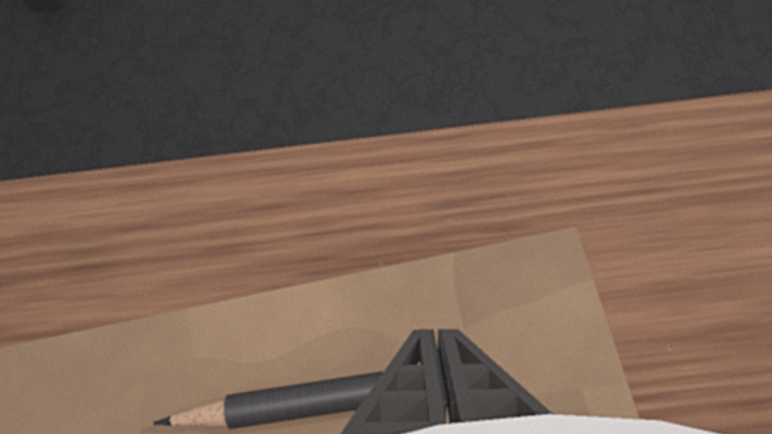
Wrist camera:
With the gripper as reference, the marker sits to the left.
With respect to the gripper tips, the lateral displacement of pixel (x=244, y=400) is 3 inches left.
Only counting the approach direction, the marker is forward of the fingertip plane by 3 inches.
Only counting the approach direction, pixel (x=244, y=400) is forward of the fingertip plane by 3 inches.
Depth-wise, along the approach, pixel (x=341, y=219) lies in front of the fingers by 6 inches.
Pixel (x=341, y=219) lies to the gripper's left.
